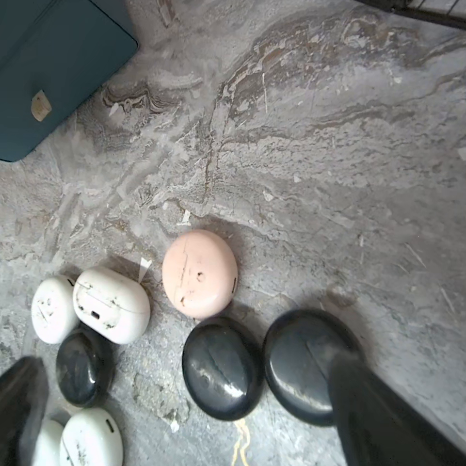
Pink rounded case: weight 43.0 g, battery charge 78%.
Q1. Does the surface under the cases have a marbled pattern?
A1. Yes, the grey surface has a marbled pattern with streaks and veins.

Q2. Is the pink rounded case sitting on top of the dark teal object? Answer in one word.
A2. No

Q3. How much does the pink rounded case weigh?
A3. The pink rounded case weighs 43.0 g.

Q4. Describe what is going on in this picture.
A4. Several small rounded cases in white, black and pink are grouped on a grey marbled surface. A dark teal object is in the top left corner, and part of a dark wire or mesh item shows at the top right. Dark, blurry gripper fingers come in from the lower edges.

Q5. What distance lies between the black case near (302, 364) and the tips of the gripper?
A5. 8.6 cm

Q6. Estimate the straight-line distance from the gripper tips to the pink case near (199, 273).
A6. 9.9 cm

